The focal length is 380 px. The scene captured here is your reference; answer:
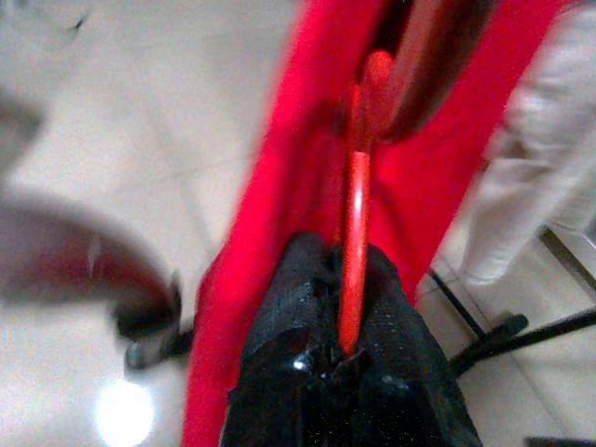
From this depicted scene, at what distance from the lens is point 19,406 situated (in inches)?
26.12

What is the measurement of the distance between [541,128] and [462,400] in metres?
0.347

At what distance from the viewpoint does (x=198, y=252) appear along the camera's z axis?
0.825 metres

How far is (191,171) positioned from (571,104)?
803 millimetres

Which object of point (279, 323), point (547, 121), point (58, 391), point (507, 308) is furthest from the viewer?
point (507, 308)

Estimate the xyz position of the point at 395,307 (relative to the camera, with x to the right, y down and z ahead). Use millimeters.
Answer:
(17, 15, 65)

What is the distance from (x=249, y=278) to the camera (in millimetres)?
80

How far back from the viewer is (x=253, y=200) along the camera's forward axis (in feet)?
0.255

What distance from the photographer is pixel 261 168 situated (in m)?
0.077

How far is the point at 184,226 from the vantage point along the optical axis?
86.1 centimetres

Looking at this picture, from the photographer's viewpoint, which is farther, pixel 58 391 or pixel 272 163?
pixel 58 391

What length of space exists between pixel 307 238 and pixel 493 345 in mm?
874

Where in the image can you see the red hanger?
(356, 214)

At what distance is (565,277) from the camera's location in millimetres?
974

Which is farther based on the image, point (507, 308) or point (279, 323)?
point (507, 308)

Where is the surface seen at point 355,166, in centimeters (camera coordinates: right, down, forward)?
(1.0, -1.0, 6.7)

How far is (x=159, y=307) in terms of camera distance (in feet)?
1.536

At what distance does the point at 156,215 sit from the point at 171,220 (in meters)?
0.037
